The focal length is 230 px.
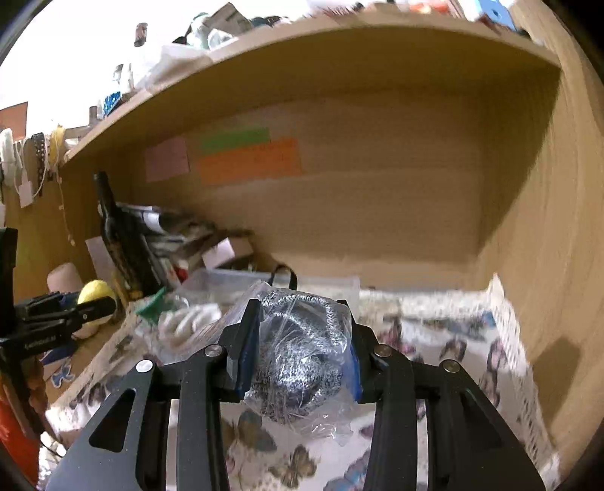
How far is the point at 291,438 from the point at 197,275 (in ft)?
0.91

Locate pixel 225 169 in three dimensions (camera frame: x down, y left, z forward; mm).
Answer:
(-153, 134, 408)

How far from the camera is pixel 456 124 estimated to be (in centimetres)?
25.8

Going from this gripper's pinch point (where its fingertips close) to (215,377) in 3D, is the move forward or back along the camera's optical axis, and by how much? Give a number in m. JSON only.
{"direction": "back", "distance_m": 0.063}

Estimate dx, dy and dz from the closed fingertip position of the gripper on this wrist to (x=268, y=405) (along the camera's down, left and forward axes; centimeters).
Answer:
(3.4, 1.4, -4.0)

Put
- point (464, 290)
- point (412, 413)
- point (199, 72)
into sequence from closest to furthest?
point (412, 413), point (199, 72), point (464, 290)

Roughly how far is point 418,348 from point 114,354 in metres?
0.45

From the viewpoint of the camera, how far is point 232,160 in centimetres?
39.6

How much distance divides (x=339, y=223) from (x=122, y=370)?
1.411ft

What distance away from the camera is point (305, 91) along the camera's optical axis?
0.28m

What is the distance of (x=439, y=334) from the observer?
245mm

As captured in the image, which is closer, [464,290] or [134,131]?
[134,131]

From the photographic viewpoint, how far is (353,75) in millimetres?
212

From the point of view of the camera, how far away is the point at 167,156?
428mm

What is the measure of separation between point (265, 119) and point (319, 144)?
0.336 ft

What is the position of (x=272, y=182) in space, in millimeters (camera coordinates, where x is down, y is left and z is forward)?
(-120, 43, 395)

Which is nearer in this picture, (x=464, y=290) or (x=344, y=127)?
(x=344, y=127)

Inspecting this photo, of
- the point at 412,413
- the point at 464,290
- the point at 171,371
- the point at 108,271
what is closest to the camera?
the point at 412,413

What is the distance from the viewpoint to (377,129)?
30.6 centimetres

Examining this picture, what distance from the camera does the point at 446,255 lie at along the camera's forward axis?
0.35 metres

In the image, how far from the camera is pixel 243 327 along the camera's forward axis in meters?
0.09

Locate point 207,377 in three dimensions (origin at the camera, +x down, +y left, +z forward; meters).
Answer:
(0.039, 0.028, 0.061)

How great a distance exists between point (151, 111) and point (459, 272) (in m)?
0.54

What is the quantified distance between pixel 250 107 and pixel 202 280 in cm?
30.0

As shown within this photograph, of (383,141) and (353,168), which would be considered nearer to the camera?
(383,141)

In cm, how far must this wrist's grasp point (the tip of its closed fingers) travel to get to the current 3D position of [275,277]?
18.6

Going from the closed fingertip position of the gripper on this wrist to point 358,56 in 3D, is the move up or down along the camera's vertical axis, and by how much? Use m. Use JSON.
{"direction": "up", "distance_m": 0.217}
